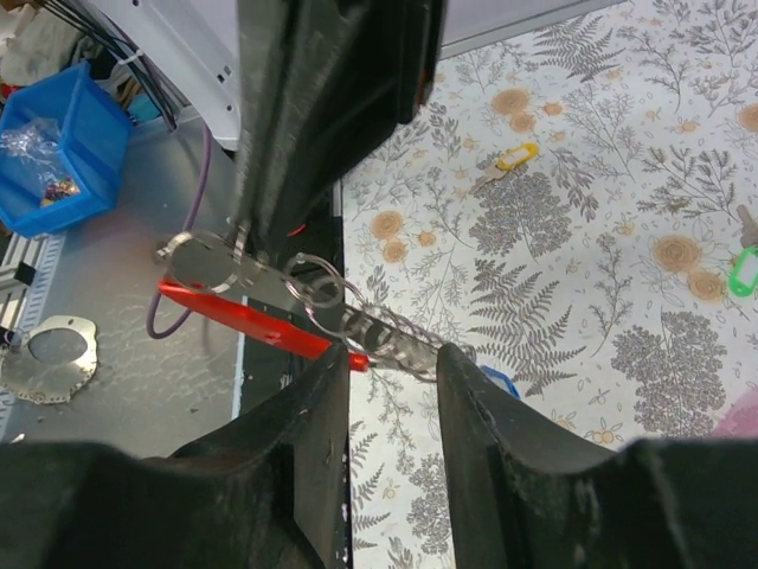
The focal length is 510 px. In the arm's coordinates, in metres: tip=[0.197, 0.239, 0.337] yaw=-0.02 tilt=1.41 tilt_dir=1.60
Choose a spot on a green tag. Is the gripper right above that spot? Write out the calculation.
Green tag: pixel (751, 263)
Going straight down, the gripper lands at: (520, 505)
Gap right in the picture ≈ 0.224 m
Gap up in the picture ≈ 0.188 m
Picture right, in the arm's axes = (cos(yaw), sin(yaw)) = (cos(-0.02), sin(-0.02)) = (1.000, -0.020)
Picture up, in the arm's axes = (-sin(yaw), cos(yaw)) = (0.020, 1.000)
Move = gap right * picture right + gap up * picture up = 0.224 * (1.000, -0.020) + 0.188 * (0.020, 1.000) = (0.228, 0.184) m
Target = tip + move = (0.197, 0.239) + (0.228, 0.184) = (0.425, 0.423) m
Length of the move = sqrt(0.228^2 + 0.184^2) = 0.293 m
Lined up (within 0.02 m)? 0.293 >= 0.02, so no
